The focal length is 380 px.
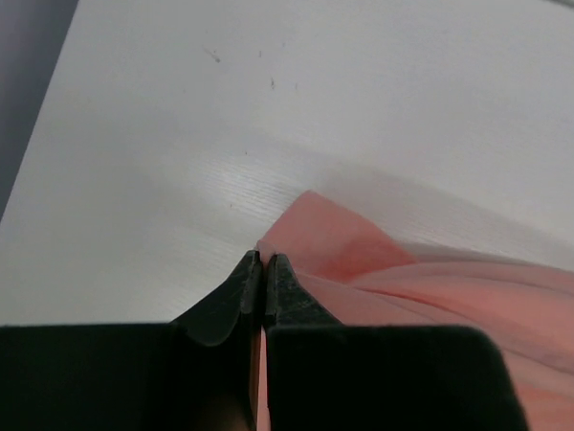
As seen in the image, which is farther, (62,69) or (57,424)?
(62,69)

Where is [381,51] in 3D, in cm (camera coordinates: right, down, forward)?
(7.5, -13.1, 29.9)

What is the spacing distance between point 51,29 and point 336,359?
401 millimetres

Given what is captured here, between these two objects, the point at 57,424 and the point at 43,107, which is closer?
the point at 57,424

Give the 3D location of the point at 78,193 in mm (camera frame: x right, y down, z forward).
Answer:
(-178, -18, 315)

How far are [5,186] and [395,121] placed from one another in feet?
1.14

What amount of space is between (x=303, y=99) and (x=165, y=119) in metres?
0.12

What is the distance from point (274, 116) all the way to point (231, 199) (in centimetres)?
7.6

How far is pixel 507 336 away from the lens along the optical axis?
265 millimetres

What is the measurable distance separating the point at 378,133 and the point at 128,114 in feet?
0.68

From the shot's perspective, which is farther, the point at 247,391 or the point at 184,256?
the point at 184,256

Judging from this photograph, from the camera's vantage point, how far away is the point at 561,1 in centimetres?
29.2

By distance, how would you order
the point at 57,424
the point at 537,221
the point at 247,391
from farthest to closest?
the point at 537,221 > the point at 247,391 > the point at 57,424

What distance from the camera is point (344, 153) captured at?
0.989 feet

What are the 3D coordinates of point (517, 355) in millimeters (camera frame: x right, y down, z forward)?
(161, 98, 261)

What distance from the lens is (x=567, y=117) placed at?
0.29 m

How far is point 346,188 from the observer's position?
0.30 metres

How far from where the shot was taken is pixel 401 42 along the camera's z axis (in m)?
0.30

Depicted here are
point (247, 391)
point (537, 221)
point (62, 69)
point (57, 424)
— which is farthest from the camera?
point (62, 69)

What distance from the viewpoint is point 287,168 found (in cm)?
30.4

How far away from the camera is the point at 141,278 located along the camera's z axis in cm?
31.3

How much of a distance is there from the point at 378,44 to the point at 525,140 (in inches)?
5.44

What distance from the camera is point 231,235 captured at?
308mm
